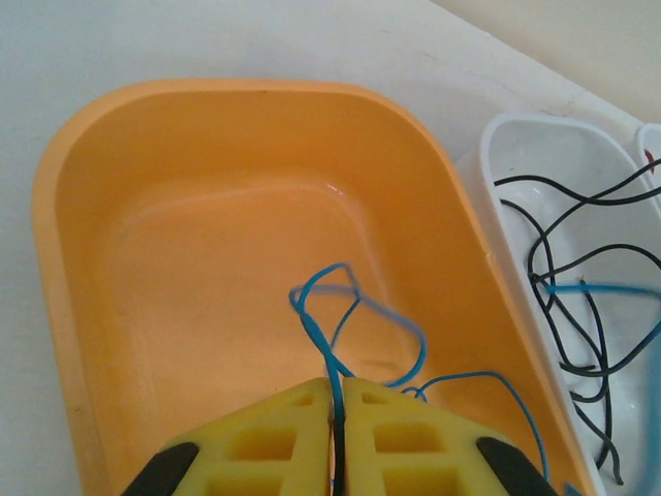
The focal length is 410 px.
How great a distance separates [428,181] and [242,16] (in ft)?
0.530

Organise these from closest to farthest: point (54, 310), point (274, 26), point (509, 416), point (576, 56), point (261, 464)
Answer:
point (261, 464) < point (54, 310) < point (509, 416) < point (274, 26) < point (576, 56)

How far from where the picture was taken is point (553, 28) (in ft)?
1.267

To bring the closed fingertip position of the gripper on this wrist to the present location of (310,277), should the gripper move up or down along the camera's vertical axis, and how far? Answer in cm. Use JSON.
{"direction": "up", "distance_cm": 2.0}

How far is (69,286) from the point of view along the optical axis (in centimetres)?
10.6

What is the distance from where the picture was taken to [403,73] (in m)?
0.302

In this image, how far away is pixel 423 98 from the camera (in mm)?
302

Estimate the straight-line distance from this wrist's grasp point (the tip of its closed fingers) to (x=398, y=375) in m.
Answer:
0.122

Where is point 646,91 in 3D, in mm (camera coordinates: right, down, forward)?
(356, -176, 454)

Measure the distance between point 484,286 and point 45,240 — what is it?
162 mm

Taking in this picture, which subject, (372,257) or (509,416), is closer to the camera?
(509,416)

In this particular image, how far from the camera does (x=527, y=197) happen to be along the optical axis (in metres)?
0.309

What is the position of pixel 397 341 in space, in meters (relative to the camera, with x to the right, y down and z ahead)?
(0.035, 0.049, 0.213)

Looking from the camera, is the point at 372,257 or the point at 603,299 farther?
the point at 603,299

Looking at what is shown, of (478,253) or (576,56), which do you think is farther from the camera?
(576,56)

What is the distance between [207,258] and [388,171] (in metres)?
0.098

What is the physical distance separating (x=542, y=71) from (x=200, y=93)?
388 mm

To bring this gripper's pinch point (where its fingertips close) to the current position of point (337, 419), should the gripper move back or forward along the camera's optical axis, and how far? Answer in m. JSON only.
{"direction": "back", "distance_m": 0.018}

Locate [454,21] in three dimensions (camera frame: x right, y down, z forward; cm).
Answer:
(11.1, -20.3, 36.2)

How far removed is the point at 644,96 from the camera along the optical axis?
1.512ft

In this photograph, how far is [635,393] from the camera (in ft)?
0.920

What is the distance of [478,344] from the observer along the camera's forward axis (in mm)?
186

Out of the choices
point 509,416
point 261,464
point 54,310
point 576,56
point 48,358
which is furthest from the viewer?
point 576,56

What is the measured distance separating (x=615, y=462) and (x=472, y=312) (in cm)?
17.2

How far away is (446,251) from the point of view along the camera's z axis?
193mm

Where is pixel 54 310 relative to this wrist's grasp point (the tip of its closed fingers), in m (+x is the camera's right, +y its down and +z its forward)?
(-0.071, -0.019, 0.007)
